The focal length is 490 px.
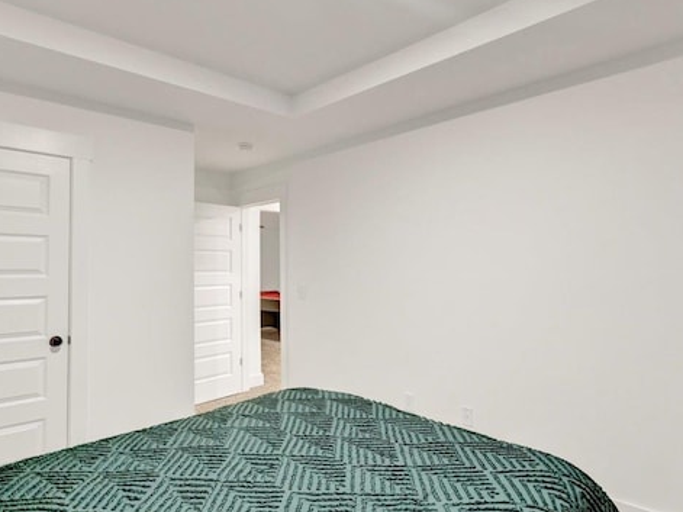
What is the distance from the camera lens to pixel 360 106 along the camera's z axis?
3.25 metres

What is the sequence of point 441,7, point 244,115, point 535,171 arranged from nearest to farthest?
point 441,7 < point 535,171 < point 244,115

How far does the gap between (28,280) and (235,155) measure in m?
2.15

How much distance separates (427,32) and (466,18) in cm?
23

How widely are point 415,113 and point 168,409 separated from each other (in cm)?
267

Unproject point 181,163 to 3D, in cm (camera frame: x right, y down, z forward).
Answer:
(-112, -66, 360)

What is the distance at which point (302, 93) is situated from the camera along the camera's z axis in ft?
11.2

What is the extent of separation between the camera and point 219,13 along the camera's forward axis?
2448mm

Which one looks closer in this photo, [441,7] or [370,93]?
[441,7]

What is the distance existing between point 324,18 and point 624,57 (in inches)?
59.8

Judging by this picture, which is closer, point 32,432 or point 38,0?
point 38,0

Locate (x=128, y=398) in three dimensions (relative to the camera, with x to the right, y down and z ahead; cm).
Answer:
(-137, 92, 330)

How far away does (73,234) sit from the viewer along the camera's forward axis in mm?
3072

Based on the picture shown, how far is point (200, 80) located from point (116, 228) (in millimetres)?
1076

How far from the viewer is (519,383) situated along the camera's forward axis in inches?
109

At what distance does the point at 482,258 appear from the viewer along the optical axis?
3004mm

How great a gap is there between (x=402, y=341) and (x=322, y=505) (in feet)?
7.67

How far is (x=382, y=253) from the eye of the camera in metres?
3.68

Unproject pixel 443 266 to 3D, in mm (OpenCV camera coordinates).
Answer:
(687, 68, 3243)

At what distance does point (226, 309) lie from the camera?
16.7 ft

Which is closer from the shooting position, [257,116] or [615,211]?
[615,211]

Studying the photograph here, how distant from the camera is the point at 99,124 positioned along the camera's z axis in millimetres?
3227

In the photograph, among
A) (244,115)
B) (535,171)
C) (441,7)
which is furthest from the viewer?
(244,115)
